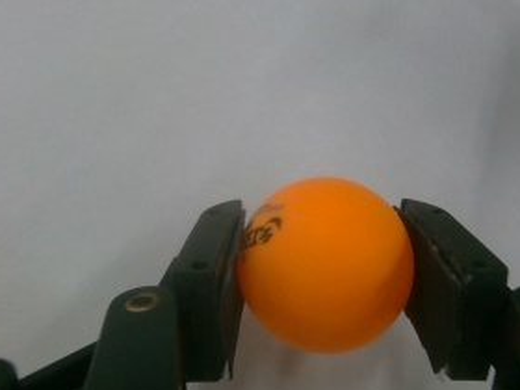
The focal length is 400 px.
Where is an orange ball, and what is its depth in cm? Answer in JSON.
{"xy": [327, 253], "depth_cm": 6.9}
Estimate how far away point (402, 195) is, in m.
0.15
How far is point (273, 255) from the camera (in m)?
0.07
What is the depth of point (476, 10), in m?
0.23
